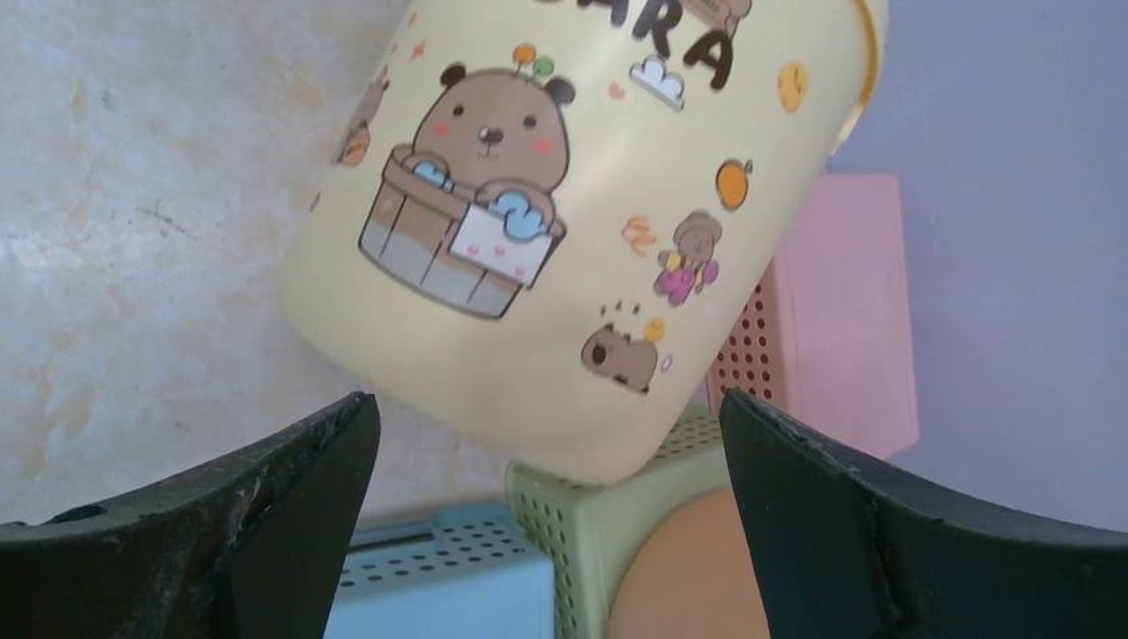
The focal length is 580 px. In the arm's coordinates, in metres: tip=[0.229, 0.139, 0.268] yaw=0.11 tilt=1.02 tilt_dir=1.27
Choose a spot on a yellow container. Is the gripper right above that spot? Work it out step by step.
Yellow container: at (589, 140)
Spot straight below the gripper: (336, 363)
Error right in the picture ≈ 0.032 m
Error up in the picture ≈ 0.082 m
Picture right, in the arm's axes = (cos(yaw), sin(yaw)) = (cos(0.11), sin(0.11)) = (0.994, 0.110)
Picture up, in the arm's axes = (-sin(yaw), cos(yaw)) = (-0.110, 0.994)
Move = error right × picture right + error up × picture up = 0.032 × (0.994, 0.110) + 0.082 × (-0.110, 0.994) = (0.023, 0.085) m
New position = tip + move = (0.229, 0.139) + (0.023, 0.085) = (0.252, 0.224) m
Length of the move = √(0.023² + 0.085²) = 0.088 m
Lined up (within 0.02 m)? 0.088 ≥ 0.02, so no
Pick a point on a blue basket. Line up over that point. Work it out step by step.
Blue basket: at (448, 575)
Spot straight below the gripper: (336, 363)
Error right in the picture ≈ 0.044 m
Error up in the picture ≈ -0.117 m
Picture right, in the arm's axes = (cos(yaw), sin(yaw)) = (cos(0.11), sin(0.11)) = (0.994, 0.110)
Picture up, in the arm's axes = (-sin(yaw), cos(yaw)) = (-0.110, 0.994)
Move = error right × picture right + error up × picture up = 0.044 × (0.994, 0.110) + (-0.117) × (-0.110, 0.994) = (0.057, -0.111) m
New position = tip + move = (0.229, 0.139) + (0.057, -0.111) = (0.286, 0.028) m
Length of the move = √(0.057² + (-0.111)²) = 0.125 m
Lined up before the move (within 0.02 m)? 0.125 ≥ 0.02, so no
